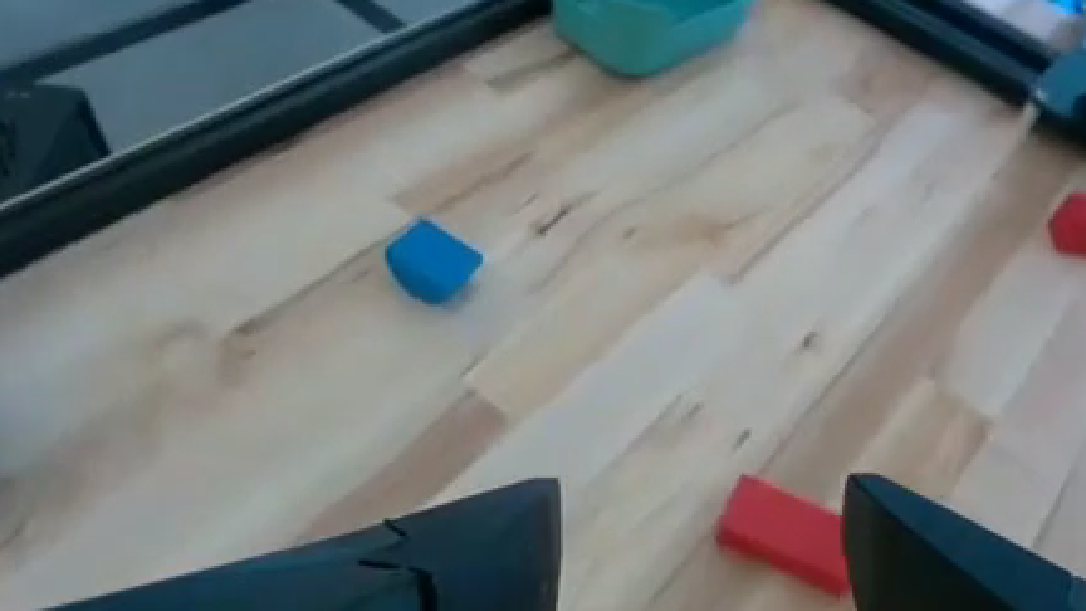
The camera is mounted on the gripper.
- Does hugging the left side of the frame give less or more clearance from the red bar than hugging the right side?
= more
- If the goal is to get the red bar nearer the photo's vertical midline, should I tap its left or right side?
= right
- If a grasp were aimed at the exact centre of this view, on which side of the gripper would the small red cube at pixel <1084, 225> be, right or left?
= right
- With a horizontal ruler's zero at the left edge of the photo, which has the larger reading, the small blue cube at pixel <433, 262> or the small red cube at pixel <1084, 225>?
= the small red cube
- Trimming the image upward from its lower edge, which of the small red cube at pixel <1084, 225> or the red bar is the first to be trimmed off?
= the red bar
